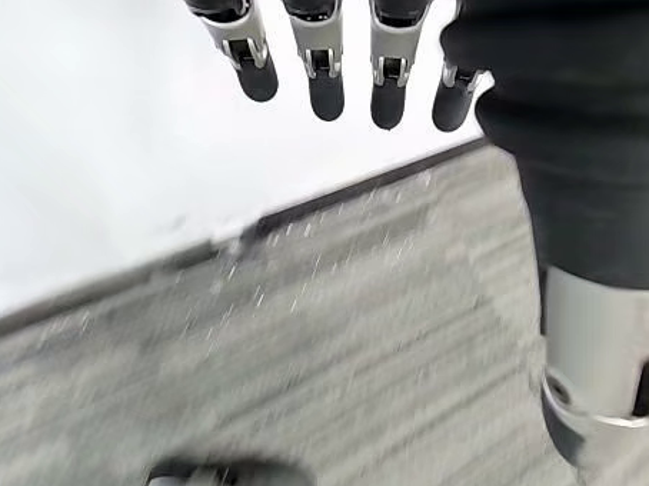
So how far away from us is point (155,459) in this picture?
Somewhere near 20.8 in.
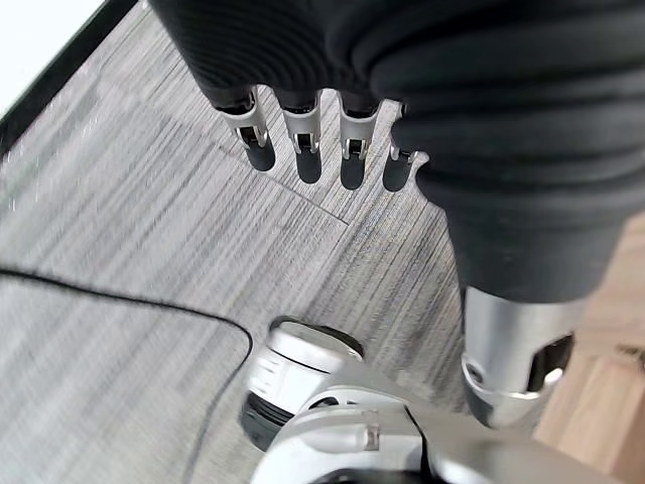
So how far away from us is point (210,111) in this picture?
Somewhere near 25.6 in.
